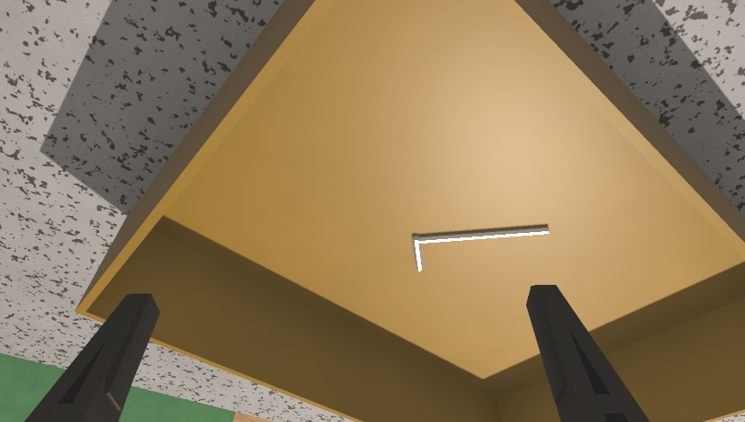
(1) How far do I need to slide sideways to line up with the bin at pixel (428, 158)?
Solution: It comes to 3.4 cm right.
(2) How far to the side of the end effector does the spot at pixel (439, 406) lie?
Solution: 5.5 cm right, roughly.
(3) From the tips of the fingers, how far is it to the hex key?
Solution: 16.7 cm.
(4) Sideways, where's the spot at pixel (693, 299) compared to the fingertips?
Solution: Something like 20.3 cm right.
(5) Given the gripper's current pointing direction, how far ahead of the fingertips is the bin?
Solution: Approx. 12.4 cm.
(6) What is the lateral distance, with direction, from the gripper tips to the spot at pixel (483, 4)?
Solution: Approximately 4.8 cm right.
